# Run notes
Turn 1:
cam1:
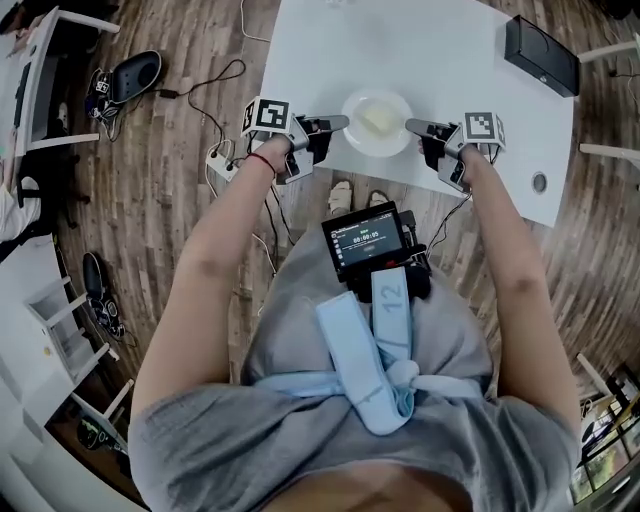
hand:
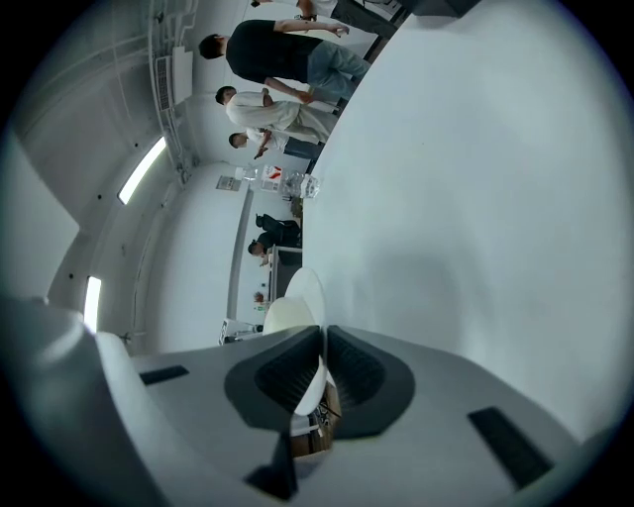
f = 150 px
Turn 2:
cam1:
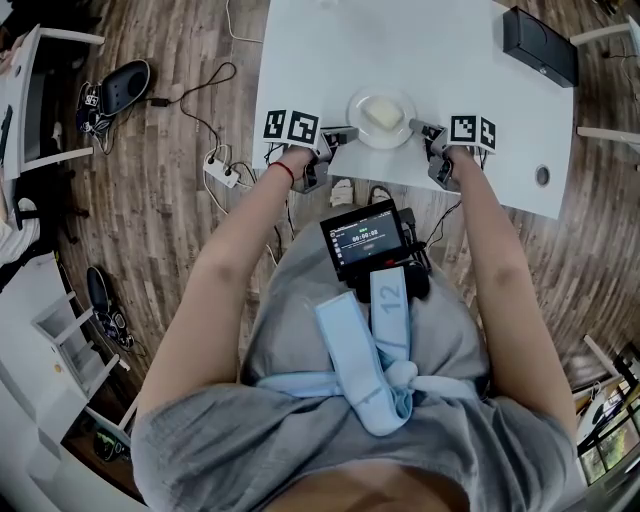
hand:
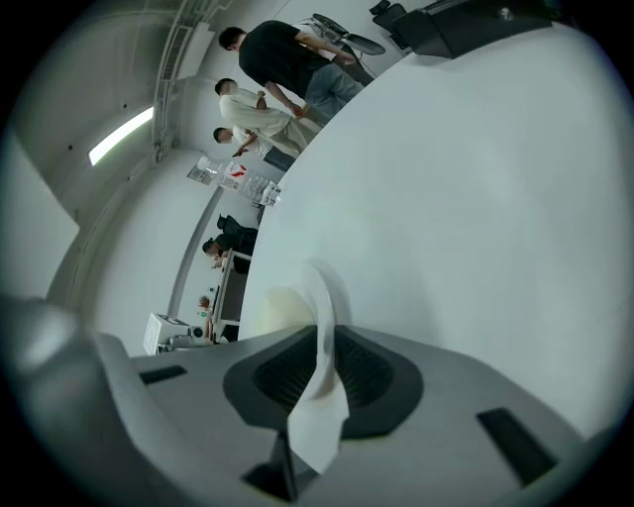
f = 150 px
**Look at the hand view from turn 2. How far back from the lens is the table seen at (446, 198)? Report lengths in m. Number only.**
0.08

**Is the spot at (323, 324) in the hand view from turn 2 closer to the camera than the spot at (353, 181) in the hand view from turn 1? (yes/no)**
Yes.

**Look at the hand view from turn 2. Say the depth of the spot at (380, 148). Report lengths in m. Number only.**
0.14

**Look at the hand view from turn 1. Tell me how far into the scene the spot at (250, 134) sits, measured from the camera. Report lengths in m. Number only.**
1.79

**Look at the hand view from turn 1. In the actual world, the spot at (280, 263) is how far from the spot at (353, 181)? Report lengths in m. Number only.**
2.76

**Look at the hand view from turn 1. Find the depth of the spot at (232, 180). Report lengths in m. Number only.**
3.04

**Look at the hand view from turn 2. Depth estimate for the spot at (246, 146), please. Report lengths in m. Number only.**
1.82

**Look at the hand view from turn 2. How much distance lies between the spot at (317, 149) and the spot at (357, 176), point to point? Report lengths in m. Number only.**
0.20

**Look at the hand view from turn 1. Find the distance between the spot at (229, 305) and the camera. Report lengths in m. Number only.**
2.31

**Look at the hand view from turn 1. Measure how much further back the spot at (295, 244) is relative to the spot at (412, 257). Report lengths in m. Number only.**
2.45

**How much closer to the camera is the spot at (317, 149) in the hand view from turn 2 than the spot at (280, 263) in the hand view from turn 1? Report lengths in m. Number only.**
2.54

